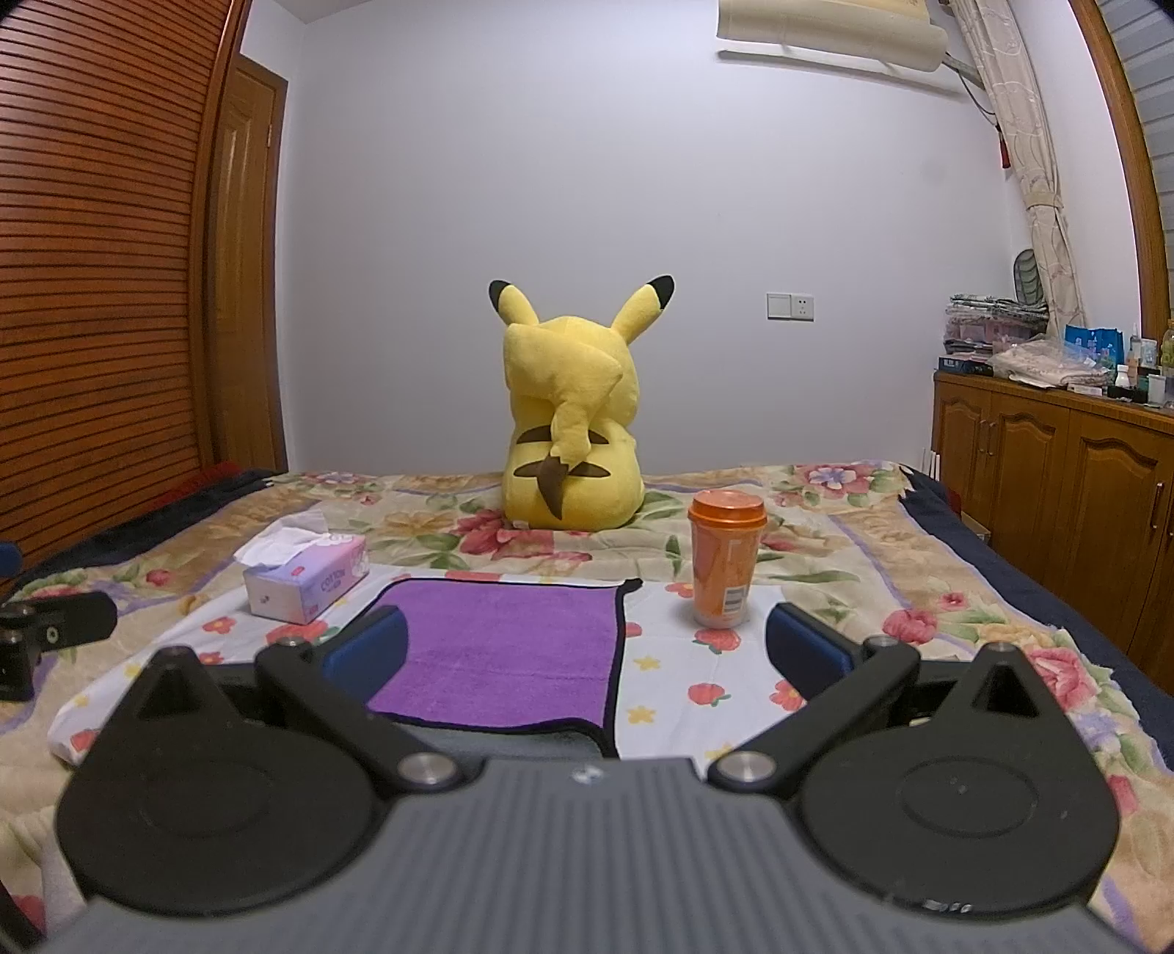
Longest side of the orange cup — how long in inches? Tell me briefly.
Around 5.7 inches long.
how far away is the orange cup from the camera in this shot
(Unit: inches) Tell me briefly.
Close to 20.2 inches.
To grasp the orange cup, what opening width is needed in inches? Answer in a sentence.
I'd put it at 2.6 inches.
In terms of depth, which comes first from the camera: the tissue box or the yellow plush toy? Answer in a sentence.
The tissue box is nearer the lens.
